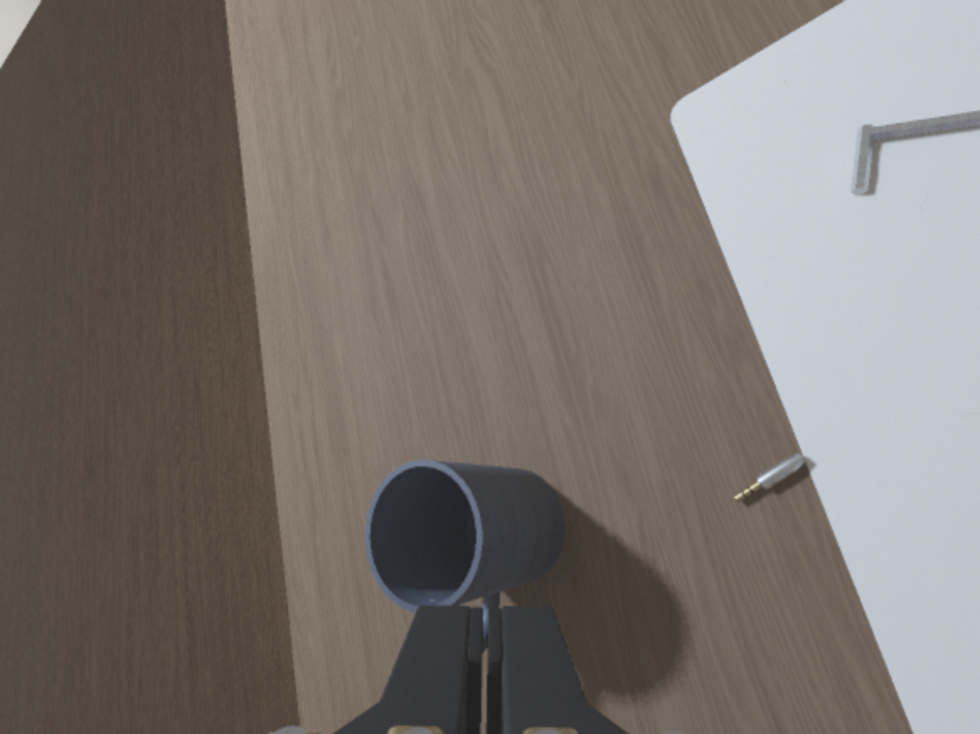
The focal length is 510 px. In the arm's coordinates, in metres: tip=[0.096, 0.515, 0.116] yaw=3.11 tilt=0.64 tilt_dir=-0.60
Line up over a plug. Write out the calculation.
Plug: at (773, 475)
Where the gripper would land, going straight down: (689, 553)
Offset right in the picture ≈ 0.040 m
Offset up in the picture ≈ 0.038 m
Picture right, in the arm's axes = (cos(yaw), sin(yaw)) = (cos(3.11), sin(3.11)) = (-1.000, 0.032)
Picture up, in the arm's axes = (-sin(yaw), cos(yaw)) = (-0.032, -1.000)
Move = offset right * picture right + offset up * picture up = 0.040 * (-1.000, 0.032) + 0.038 * (-0.032, -1.000) = (-0.041, -0.037) m
Goal = tip + move = (0.096, 0.515) + (-0.041, -0.037) = (0.055, 0.478) m
Length of the move = sqrt((-0.041)^2 + (-0.037)^2) = 0.055 m
Lined up to begin with (within 0.02 m)? 0.055 >= 0.02, so no
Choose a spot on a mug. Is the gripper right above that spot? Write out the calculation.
Mug: at (442, 532)
Where the gripper would land, going straight down: (689, 553)
Offset right in the picture ≈ -0.133 m
Offset up in the picture ≈ 0.004 m
Picture right, in the arm's axes = (cos(yaw), sin(yaw)) = (cos(3.11), sin(3.11)) = (-1.000, 0.032)
Picture up, in the arm's axes = (-sin(yaw), cos(yaw)) = (-0.032, -1.000)
Move = offset right * picture right + offset up * picture up = -0.133 * (-1.000, 0.032) + 0.004 * (-0.032, -1.000) = (0.133, -0.008) m
Goal = tip + move = (0.096, 0.515) + (0.133, -0.008) = (0.229, 0.507) m
Length of the move = sqrt(0.133^2 + (-0.008)^2) = 0.133 m
Lined up (within 0.02 m)? 0.133 >= 0.02, so no
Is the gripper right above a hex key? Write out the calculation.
Hex key: at (925, 127)
Where the gripper would land, going straight down: (689, 553)
Offset right in the picture ≈ 0.109 m
Offset up in the picture ≈ 0.193 m
Picture right, in the arm's axes = (cos(yaw), sin(yaw)) = (cos(3.11), sin(3.11)) = (-1.000, 0.032)
Picture up, in the arm's axes = (-sin(yaw), cos(yaw)) = (-0.032, -1.000)
Move = offset right * picture right + offset up * picture up = 0.109 * (-1.000, 0.032) + 0.193 * (-0.032, -1.000) = (-0.115, -0.190) m
Goal = tip + move = (0.096, 0.515) + (-0.115, -0.190) = (-0.019, 0.325) m
Length of the move = sqrt((-0.115)^2 + (-0.190)^2) = 0.222 m
Lined up (within 0.02 m)? 0.222 >= 0.02, so no
